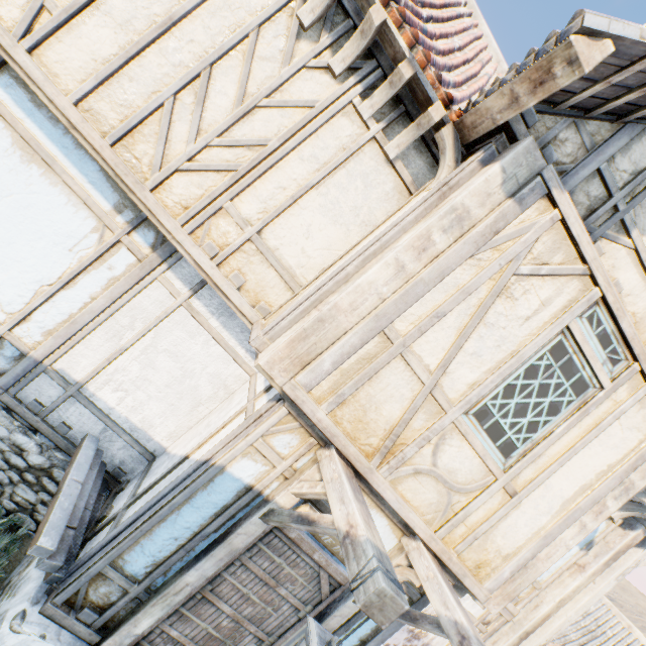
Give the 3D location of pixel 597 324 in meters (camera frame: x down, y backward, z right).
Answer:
(0.02, -3.21, 2.72)

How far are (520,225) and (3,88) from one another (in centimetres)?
545

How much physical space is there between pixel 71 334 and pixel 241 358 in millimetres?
2062

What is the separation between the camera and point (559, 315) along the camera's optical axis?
10.2 ft

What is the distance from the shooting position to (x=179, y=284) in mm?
4109

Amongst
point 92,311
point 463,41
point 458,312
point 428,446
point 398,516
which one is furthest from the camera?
point 463,41

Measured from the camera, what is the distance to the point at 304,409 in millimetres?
2777

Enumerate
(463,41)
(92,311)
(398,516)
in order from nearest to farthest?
(398,516)
(92,311)
(463,41)

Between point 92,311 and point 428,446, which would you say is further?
point 92,311

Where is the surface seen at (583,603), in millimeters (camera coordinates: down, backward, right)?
(5047, -5820, 4702)

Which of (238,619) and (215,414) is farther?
(215,414)

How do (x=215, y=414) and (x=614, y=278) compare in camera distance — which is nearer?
(x=614, y=278)

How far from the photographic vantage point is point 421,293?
9.12ft

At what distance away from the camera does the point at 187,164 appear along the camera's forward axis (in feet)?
10.9

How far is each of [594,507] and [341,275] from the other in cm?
391

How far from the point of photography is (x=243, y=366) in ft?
14.5

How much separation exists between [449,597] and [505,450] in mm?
1404

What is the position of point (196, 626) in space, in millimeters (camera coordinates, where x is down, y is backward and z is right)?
(3012, -3207, -1258)

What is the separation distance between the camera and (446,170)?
334 cm

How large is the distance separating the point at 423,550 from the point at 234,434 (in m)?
2.23

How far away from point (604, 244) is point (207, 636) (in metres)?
5.65

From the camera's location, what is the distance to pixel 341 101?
11.4 ft

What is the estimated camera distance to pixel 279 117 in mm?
3430
